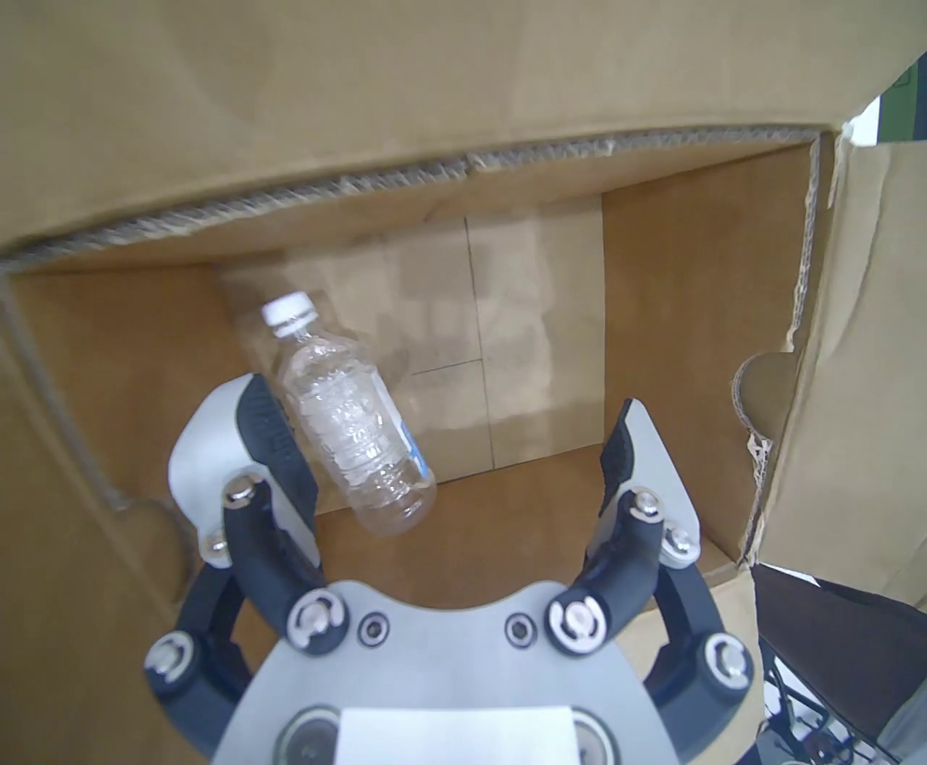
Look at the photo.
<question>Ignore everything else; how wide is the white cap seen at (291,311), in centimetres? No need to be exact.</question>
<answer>About 2 cm.</answer>
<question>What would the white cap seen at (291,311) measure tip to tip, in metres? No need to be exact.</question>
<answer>About 0.03 m.</answer>
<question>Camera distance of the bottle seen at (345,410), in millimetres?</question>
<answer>About 227 mm.</answer>
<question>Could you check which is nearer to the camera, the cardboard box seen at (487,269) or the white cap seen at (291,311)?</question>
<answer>The white cap.</answer>
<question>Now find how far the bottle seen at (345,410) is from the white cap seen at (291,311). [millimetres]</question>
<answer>About 70 mm.</answer>
